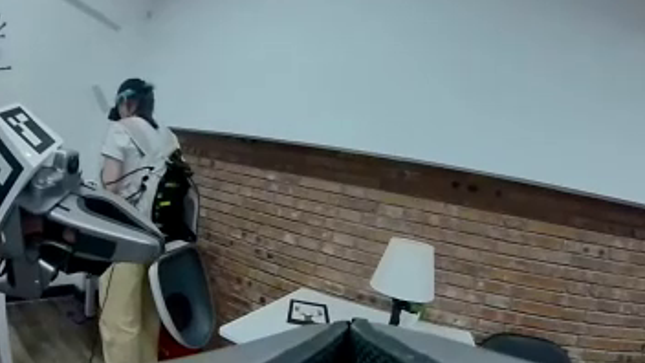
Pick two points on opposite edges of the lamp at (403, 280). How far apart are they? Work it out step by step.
True size ≈ 20.0 cm
Edge pixels: (371, 280), (433, 280)
Size in pixels = 433 − 371 = 62 px
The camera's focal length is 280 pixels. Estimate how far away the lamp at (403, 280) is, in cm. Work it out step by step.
Distance from the camera = focal length × true size / size in pixels = 280 × 20.0 / 62 = 90.3 cm
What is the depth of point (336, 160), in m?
1.341
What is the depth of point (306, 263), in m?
1.303
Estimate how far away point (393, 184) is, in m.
1.255
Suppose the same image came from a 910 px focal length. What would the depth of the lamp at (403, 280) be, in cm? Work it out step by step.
Distance from the camera = focal length × true size / size in pixels = 910 × 20.0 / 62 = 293.5 cm
